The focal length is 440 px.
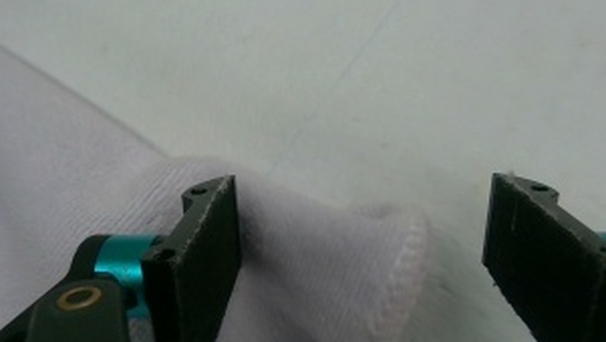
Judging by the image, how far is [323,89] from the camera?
0.142 m

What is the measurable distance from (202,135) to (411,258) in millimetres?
78

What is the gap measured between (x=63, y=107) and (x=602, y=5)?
187 mm

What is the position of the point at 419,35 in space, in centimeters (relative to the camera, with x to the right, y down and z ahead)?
(4.0, -4.6, 15.0)

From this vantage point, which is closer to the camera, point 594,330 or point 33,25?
point 594,330

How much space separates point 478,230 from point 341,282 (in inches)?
1.94

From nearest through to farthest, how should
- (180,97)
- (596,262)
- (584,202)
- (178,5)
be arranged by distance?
1. (596,262)
2. (584,202)
3. (180,97)
4. (178,5)

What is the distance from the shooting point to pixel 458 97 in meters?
0.137

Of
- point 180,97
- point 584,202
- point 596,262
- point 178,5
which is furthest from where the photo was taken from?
point 178,5

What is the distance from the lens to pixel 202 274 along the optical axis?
0.076 m

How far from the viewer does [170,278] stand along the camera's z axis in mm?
66

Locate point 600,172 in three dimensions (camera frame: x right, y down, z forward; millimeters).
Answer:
(85, 0, 122)

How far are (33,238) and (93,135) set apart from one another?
0.038m

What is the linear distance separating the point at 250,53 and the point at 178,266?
10.1 cm

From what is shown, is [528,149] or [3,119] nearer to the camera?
[528,149]

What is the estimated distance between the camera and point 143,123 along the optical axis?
14.2 cm

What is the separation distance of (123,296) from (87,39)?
12.7 centimetres

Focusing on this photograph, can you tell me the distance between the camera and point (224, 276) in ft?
0.290

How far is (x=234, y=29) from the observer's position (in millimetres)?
158

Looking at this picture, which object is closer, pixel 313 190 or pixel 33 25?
pixel 313 190

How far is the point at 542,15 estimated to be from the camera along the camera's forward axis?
0.150 meters

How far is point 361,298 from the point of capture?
86 millimetres

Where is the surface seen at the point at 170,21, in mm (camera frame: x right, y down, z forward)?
(-48, -54, 163)
